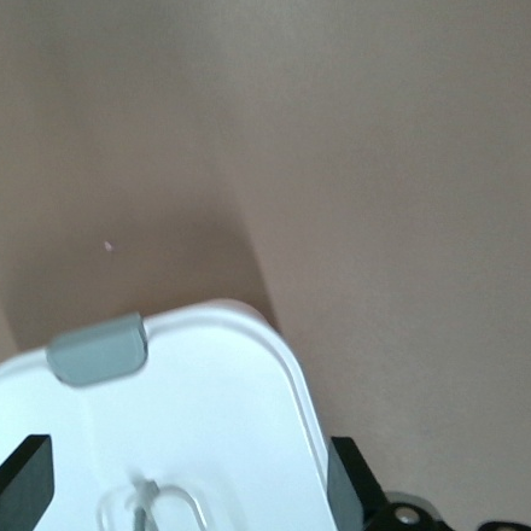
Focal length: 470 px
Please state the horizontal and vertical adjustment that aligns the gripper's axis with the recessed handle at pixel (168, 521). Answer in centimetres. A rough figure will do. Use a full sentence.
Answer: The sideways and vertical offset from the gripper's axis to the recessed handle at pixel (168, 521) is 3 centimetres left and 11 centimetres down.
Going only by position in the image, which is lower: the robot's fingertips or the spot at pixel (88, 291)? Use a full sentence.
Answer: In the image, the robot's fingertips appear lower than the spot at pixel (88, 291).
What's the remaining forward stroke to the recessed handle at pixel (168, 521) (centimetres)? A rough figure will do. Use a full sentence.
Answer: The gripper's remaining advance to be level with the recessed handle at pixel (168, 521) is 15 centimetres.
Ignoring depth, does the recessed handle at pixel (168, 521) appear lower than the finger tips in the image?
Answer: Yes.
